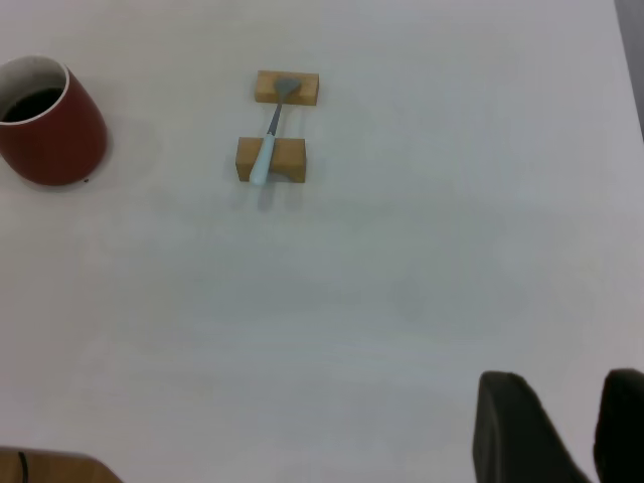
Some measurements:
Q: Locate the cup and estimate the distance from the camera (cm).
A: (51, 137), 51.7 centimeters
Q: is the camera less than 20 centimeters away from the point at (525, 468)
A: yes
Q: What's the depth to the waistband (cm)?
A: no waistband visible
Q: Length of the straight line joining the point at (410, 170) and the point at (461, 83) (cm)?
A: 12.2
